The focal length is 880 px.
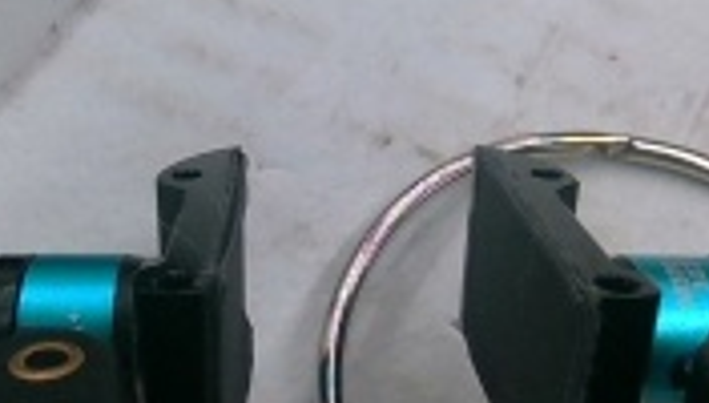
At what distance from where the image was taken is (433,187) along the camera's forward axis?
136 millimetres

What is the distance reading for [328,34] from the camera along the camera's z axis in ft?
0.478

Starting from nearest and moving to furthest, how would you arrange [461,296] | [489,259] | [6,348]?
1. [6,348]
2. [489,259]
3. [461,296]

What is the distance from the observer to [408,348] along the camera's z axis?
0.126m

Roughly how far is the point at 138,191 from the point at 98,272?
52mm

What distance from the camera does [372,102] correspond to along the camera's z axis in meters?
0.142

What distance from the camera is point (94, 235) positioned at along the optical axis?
0.418 ft

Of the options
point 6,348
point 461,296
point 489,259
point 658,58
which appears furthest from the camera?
point 658,58

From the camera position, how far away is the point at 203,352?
7.4 centimetres

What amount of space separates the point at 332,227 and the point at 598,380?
0.063 metres

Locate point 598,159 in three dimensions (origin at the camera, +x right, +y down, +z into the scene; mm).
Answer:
(38, -7, 142)

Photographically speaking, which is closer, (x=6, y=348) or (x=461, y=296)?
(x=6, y=348)

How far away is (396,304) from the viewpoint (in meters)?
0.129

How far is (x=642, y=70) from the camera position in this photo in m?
0.149

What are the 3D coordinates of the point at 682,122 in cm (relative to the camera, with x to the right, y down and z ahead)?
(5.3, -1.3, 14.6)

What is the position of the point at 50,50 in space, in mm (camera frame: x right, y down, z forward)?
(-50, -25, 139)

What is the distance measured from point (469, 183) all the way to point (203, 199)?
0.197ft

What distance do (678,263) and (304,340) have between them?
5.7cm

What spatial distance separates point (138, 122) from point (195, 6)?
2.4 cm

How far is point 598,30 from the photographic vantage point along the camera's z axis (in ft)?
0.497

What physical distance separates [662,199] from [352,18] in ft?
0.188

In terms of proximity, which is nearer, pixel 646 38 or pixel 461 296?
pixel 461 296

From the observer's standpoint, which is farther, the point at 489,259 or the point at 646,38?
the point at 646,38
